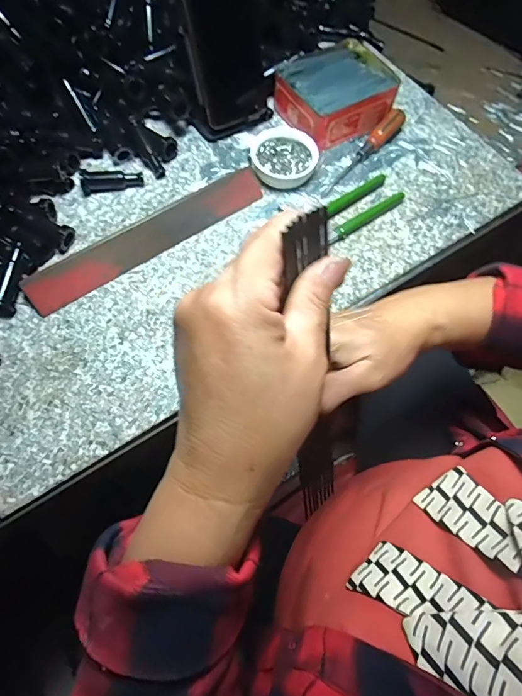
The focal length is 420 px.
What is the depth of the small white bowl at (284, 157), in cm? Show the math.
Opposite edges: (249, 156), (319, 156)
True span ≈ 7.9 cm
Span in pixels = 319 − 249 = 70 px
Depth = focal length × true span ÷ span in pixels = 420 × 7.9 ÷ 70 = 47.4 cm
